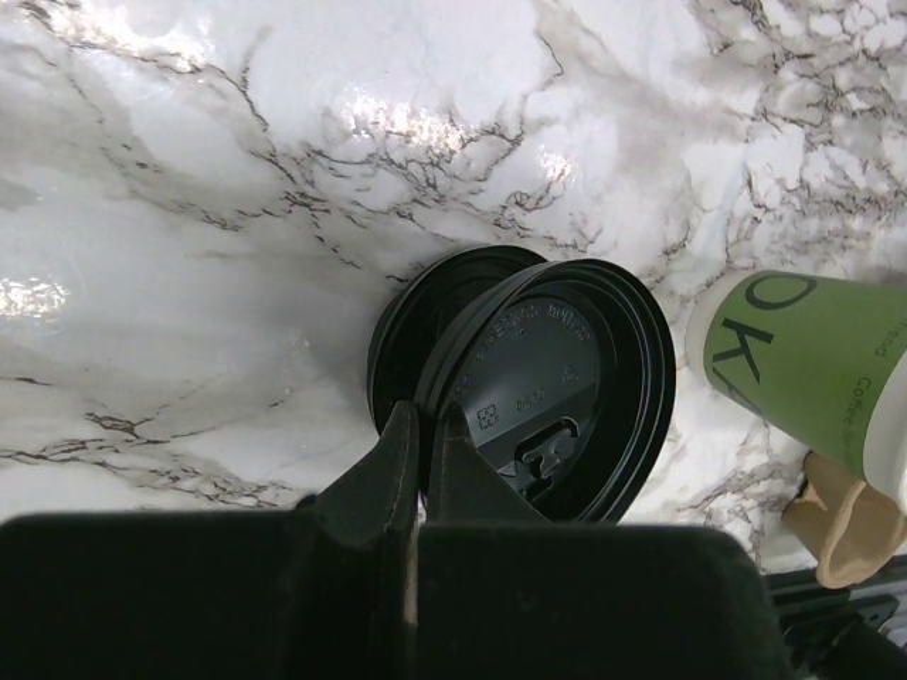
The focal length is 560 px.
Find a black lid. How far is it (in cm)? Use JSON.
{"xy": [553, 353], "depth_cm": 16.3}
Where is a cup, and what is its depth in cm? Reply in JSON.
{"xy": [801, 347], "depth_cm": 22.2}
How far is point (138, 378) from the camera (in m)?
0.172
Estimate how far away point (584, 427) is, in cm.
18.1
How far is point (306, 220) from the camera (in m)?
0.179
